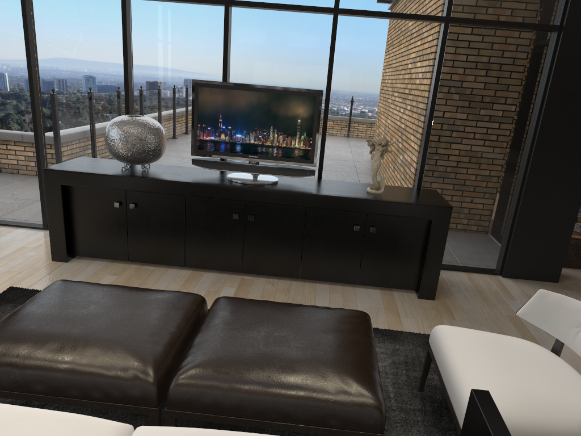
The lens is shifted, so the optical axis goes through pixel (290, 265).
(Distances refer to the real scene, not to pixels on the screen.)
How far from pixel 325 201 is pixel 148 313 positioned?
5.92ft

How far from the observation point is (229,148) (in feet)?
12.7

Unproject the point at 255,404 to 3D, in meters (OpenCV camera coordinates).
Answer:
(-0.13, 0.51, 1.85)

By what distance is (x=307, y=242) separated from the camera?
12.7 feet

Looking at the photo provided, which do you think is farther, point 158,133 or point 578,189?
point 578,189

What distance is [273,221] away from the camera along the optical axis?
3.83 m

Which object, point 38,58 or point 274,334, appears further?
point 38,58

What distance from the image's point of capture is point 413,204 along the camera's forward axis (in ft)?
11.9

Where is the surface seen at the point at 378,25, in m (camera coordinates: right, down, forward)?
(0.69, -1.89, 3.94)

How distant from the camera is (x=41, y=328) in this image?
205 centimetres

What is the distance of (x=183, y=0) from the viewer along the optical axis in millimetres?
3939

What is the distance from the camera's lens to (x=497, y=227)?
442cm

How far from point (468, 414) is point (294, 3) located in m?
3.58

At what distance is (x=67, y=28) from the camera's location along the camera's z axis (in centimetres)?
413

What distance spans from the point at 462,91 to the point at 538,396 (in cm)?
291

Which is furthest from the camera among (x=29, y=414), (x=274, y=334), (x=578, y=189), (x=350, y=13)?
(x=578, y=189)

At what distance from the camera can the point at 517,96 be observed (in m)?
4.04

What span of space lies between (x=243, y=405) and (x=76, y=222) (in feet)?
8.99

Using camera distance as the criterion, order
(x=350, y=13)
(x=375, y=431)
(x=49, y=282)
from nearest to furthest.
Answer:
(x=375, y=431), (x=49, y=282), (x=350, y=13)

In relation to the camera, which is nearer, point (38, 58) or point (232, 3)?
point (232, 3)

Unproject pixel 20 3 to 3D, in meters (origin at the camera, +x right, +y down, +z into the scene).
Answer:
(-2.20, -2.15, 4.09)

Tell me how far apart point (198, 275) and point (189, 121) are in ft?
4.51

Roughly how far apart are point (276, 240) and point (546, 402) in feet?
7.78
